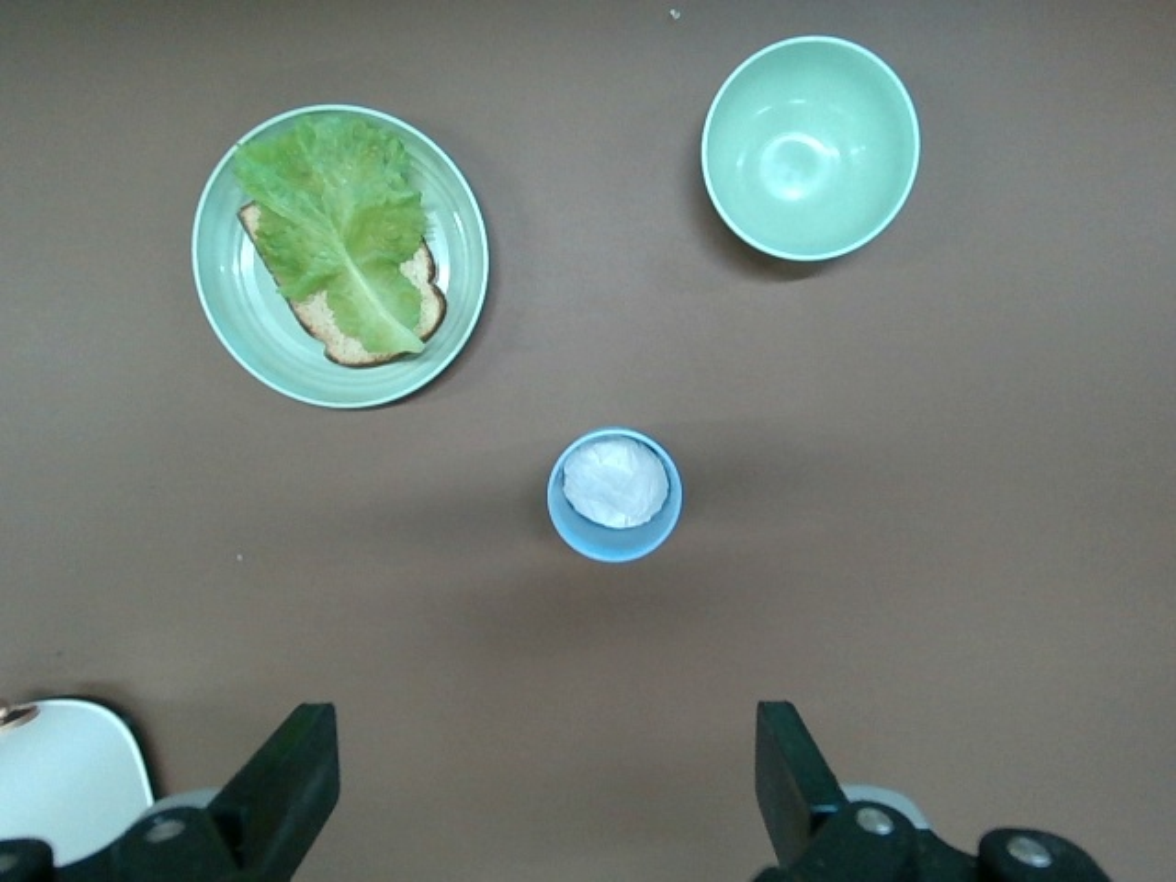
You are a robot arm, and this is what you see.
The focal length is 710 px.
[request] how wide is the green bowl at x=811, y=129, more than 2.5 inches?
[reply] yes
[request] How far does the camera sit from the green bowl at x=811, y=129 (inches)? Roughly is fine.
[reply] 19
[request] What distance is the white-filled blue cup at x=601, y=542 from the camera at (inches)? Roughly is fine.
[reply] 18
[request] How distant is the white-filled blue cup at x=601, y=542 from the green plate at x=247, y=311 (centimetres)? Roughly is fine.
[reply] 29
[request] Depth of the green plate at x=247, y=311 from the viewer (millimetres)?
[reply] 492
